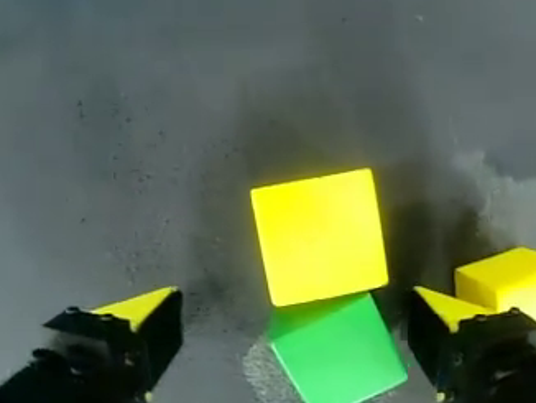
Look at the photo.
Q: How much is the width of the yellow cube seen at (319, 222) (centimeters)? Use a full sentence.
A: The yellow cube seen at (319, 222) is approximately 2.8 cm in width.
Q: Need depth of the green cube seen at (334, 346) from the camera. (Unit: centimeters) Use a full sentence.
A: In this image, the depth of the green cube seen at (334, 346) is roughly 7.8 cm.
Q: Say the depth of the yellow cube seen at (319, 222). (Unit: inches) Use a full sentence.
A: The yellow cube seen at (319, 222) is at a depth of 3.1 in.
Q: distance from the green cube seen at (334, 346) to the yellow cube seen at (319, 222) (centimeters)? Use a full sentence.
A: The segment joining the green cube seen at (334, 346) and the yellow cube seen at (319, 222) has a length of 3.2 cm.
